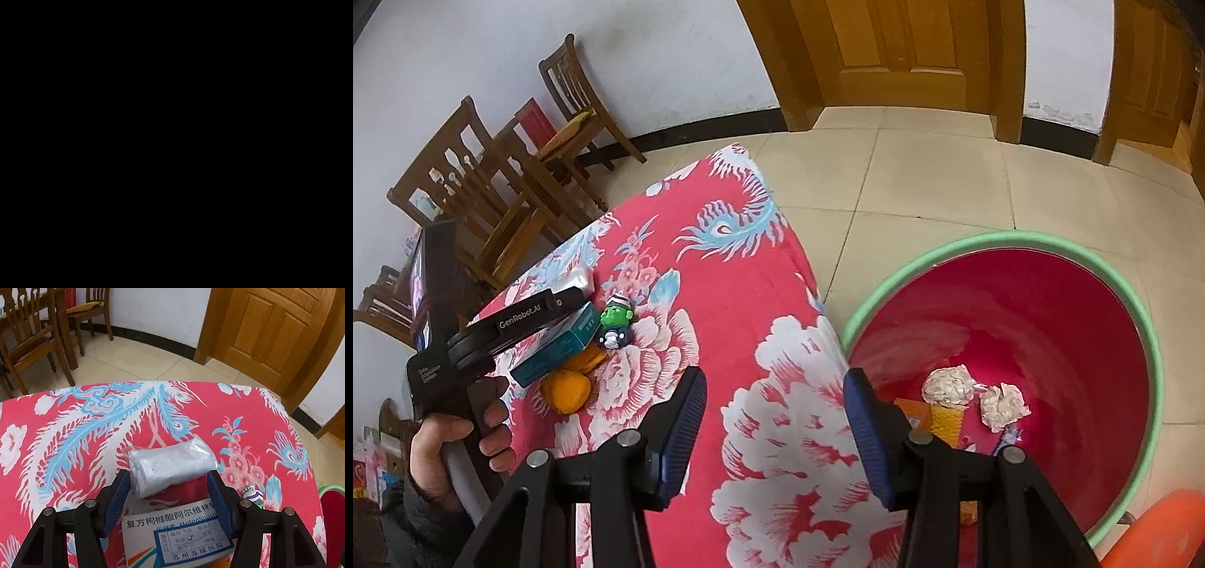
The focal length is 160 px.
Measured from the camera, the surface at [51, 438] is 136 mm away.
The surface at [187, 541] lies at roughly 80 mm from the camera.
The estimated depth of the surface at [165, 366] from the camera is 1195 mm.
The picture puts the medicine box at [174, 545] at a depth of 78 mm.
The surface at [184, 335] sits 1167 mm from the camera.
